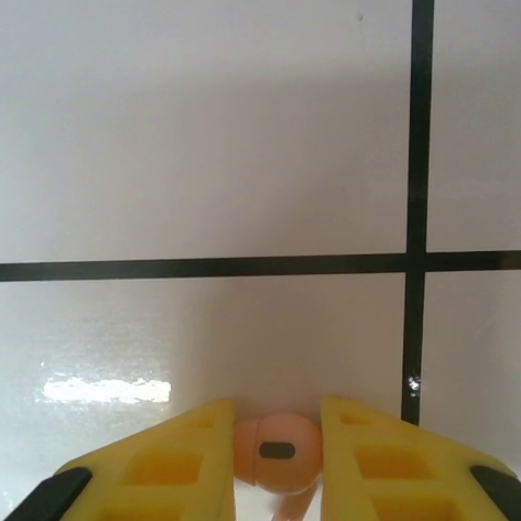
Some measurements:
Q: Looking at this photo, what's the depth of the salmon-pink earbud? Round it. Say it as you would aloud.
A: Nine centimetres
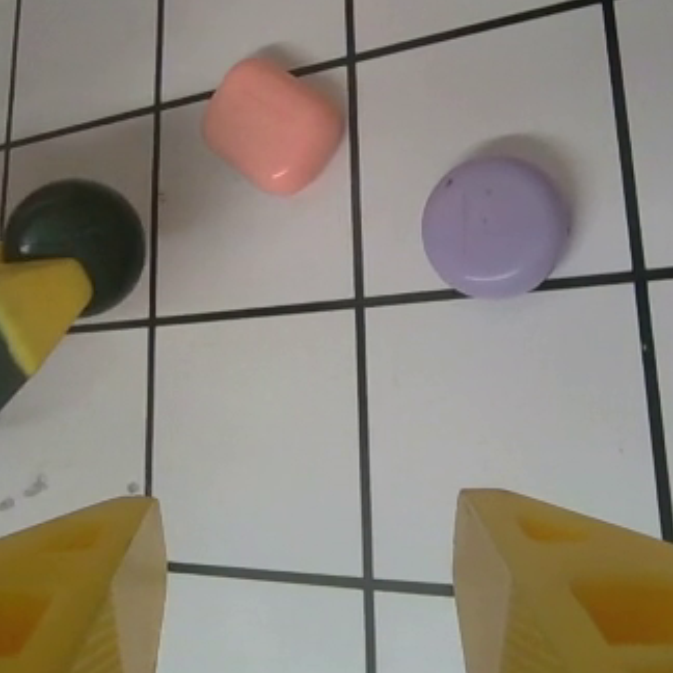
Q: Looking at this photo, what's the depth of the pink case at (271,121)? Round it. Say it as you would aloud.
A: Thirty-two centimetres
